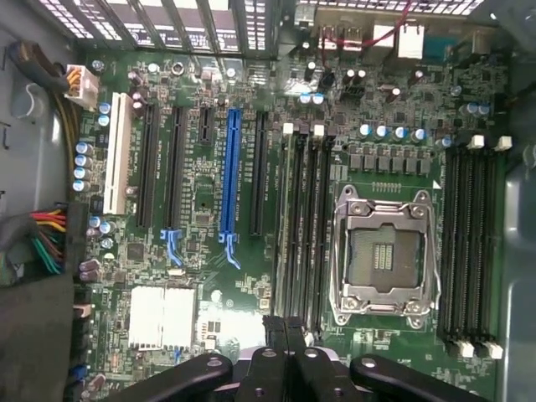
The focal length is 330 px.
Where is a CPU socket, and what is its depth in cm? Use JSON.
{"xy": [383, 270], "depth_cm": 24.1}
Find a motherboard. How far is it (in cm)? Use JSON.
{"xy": [306, 186], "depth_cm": 24.3}
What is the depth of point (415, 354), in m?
0.242
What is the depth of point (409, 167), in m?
0.240
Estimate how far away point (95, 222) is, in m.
0.234
